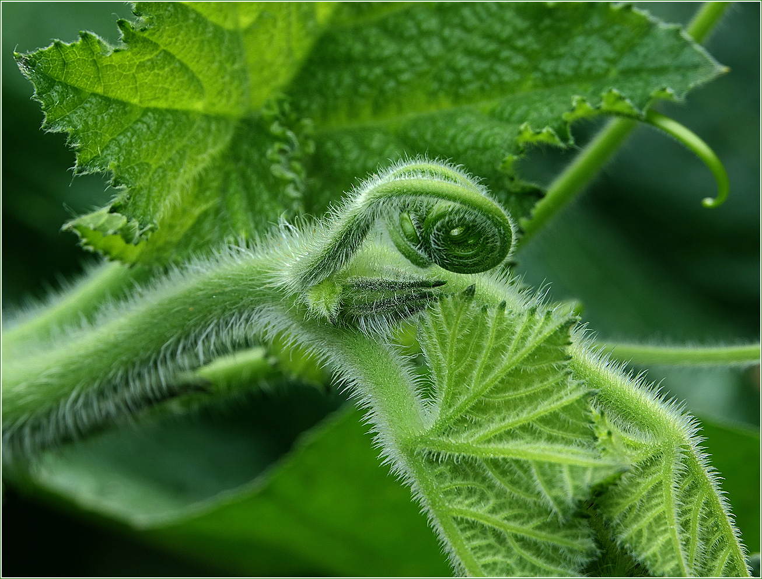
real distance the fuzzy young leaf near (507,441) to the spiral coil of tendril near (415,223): 0.032 metres
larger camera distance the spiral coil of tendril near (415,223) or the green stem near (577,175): the green stem
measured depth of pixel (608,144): 0.225 metres
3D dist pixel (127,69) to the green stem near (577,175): 0.088 metres
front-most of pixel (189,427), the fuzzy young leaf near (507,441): the fuzzy young leaf near (507,441)
